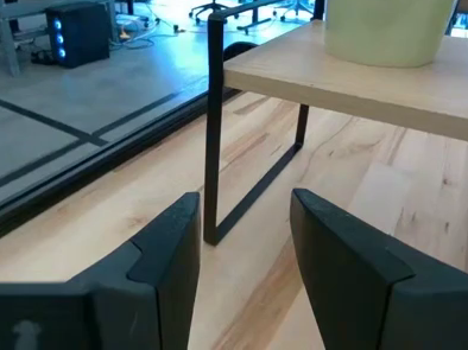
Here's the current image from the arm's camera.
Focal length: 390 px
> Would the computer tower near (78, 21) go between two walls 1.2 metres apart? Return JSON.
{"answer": true}
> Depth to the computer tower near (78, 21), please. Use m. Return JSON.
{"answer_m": 3.16}
